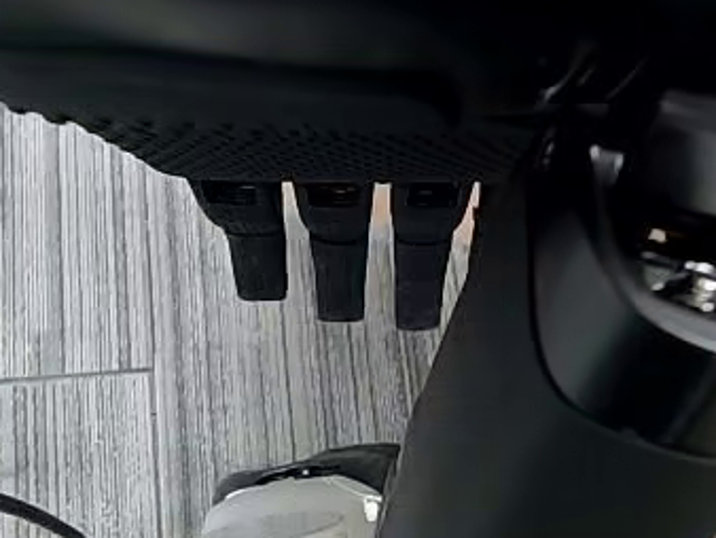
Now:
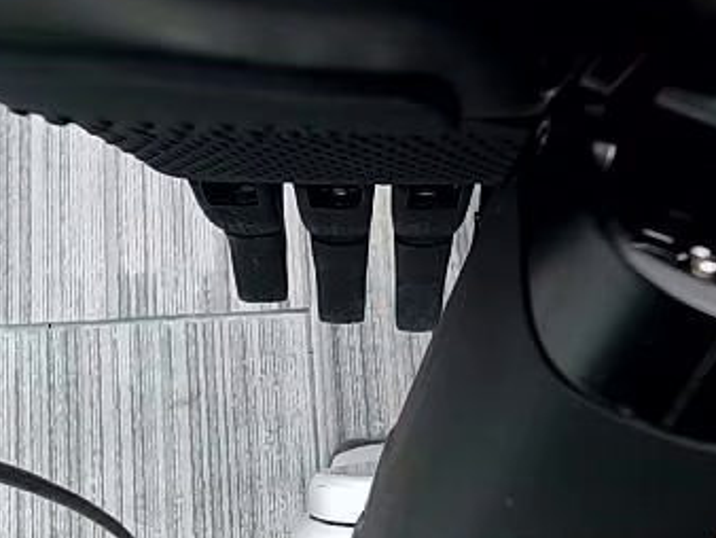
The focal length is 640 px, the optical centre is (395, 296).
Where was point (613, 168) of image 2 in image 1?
on the gripper
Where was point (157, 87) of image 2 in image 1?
on the gripper
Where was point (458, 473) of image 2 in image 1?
moved
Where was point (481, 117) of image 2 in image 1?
on the gripper
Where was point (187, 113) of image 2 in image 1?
on the gripper
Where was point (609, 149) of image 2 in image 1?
on the gripper
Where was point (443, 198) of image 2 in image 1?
on the gripper
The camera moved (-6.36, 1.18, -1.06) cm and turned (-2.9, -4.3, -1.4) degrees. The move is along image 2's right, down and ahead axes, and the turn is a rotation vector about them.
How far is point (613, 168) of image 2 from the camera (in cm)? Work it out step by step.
In image 1: it moves with the camera, so can't triangulate
Depth by eye ≈ 6.2 cm
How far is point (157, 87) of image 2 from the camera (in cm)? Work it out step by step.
In image 1: it moves with the camera, so can't triangulate
Depth by eye ≈ 6.2 cm
